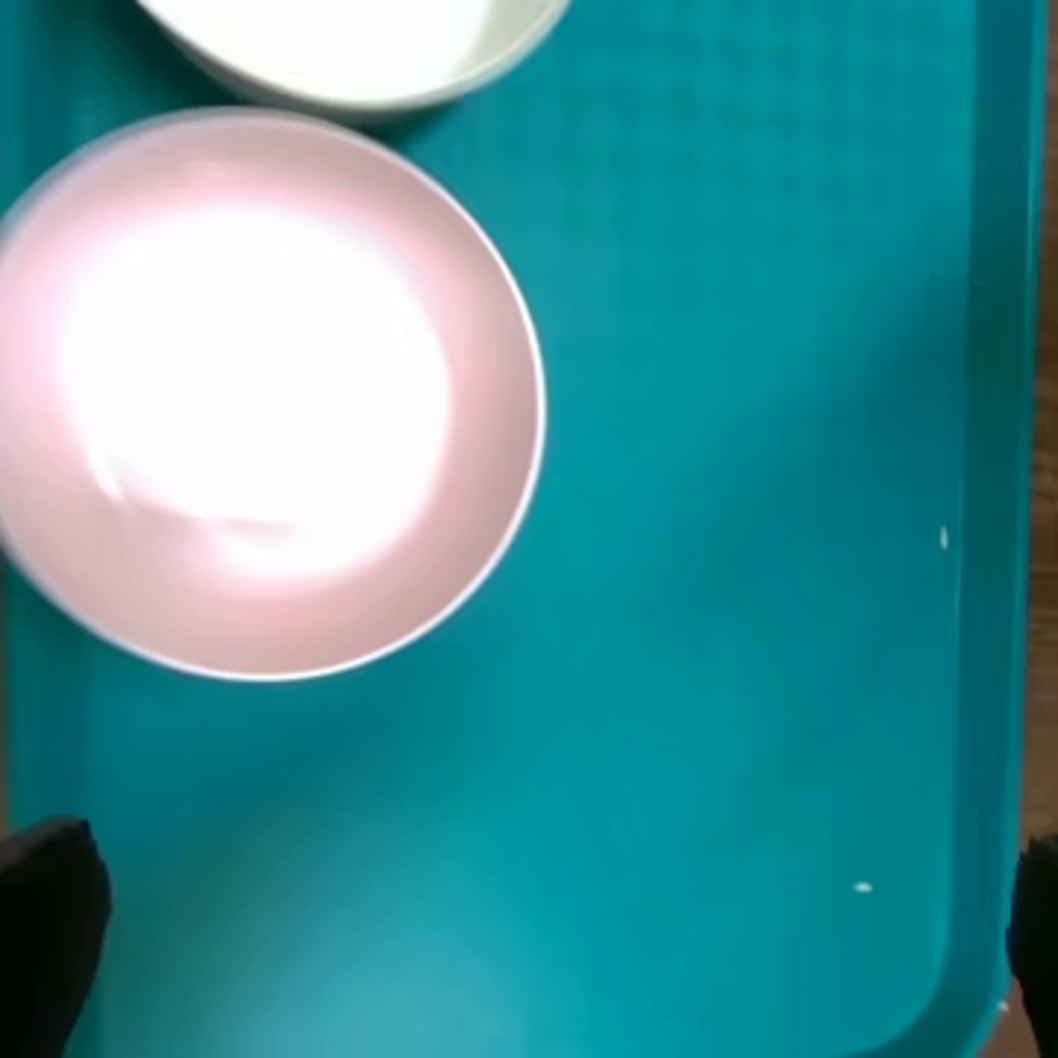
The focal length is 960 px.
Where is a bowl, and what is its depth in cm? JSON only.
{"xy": [248, 383], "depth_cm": 23.6}
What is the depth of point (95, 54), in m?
0.228
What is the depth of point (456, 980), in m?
0.275
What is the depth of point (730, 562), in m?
0.297
